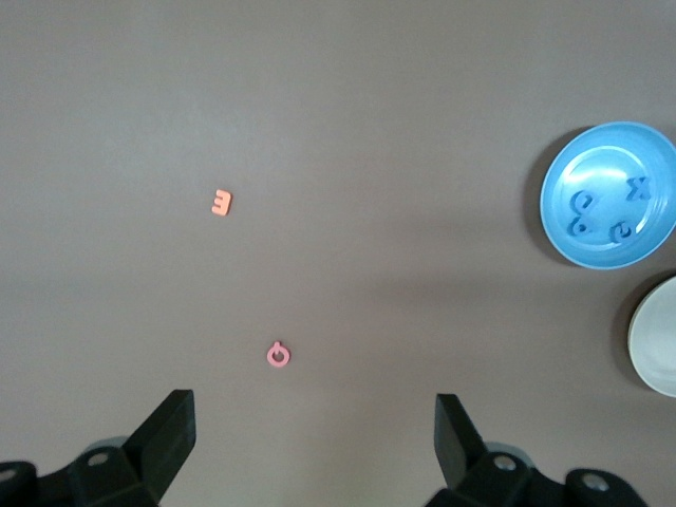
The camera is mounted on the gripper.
Operator: In three-dimensional space, how far apart are the blue plate near (606, 143) and the empty beige plate near (654, 338) in inches?
Robot: 11.8
Operator: Between the spot at pixel (609, 314) and the spot at pixel (595, 213), how far is it in inches?
Robot: 6.2
Operator: How far from the camera would you say the blue plate near (606, 143) is in inches?
Robot: 21.7
Operator: Guess how far the empty beige plate near (654, 338) is from the lens. (in inches)
Robot: 23.8
Operator: What's the depth of the spot at pixel (595, 213) in this frame in inches?
Robot: 22.5
